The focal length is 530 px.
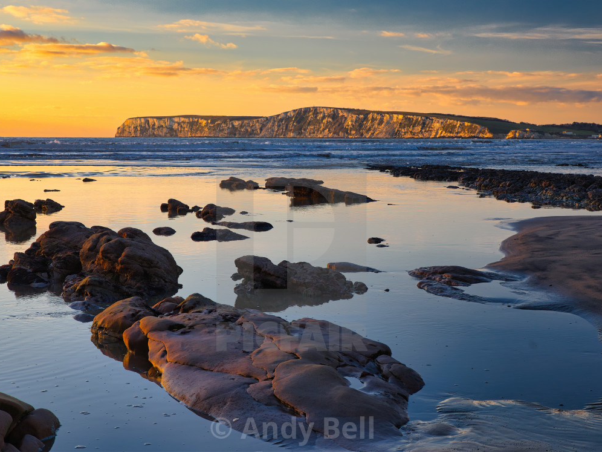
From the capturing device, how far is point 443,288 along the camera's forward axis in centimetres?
834

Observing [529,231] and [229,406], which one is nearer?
[229,406]

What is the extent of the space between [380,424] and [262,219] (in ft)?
36.5

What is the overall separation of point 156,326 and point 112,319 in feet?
2.44

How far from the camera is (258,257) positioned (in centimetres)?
872

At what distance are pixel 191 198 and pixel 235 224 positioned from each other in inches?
261

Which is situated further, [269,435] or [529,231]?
[529,231]

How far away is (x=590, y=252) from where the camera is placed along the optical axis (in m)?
10.5

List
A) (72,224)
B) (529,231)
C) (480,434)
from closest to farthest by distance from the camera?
(480,434) < (72,224) < (529,231)

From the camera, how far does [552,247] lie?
11.1 meters

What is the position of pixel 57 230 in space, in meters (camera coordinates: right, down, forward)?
(-4.89, 0.08, 10.56)

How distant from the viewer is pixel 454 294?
814 centimetres

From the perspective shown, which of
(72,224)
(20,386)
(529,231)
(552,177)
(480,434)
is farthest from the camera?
(552,177)

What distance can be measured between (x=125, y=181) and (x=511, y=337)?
23110 millimetres

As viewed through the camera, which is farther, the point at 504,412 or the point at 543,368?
the point at 543,368

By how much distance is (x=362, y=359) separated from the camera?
5626 millimetres

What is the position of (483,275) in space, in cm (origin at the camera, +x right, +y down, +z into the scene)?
(312, 85, 909)

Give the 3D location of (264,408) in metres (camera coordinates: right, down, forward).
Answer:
(-0.32, 1.60, 4.63)

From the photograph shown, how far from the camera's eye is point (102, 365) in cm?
579

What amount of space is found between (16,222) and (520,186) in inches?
831

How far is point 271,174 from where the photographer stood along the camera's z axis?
105ft

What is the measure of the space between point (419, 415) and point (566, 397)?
4.81 feet

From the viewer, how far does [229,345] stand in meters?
5.79
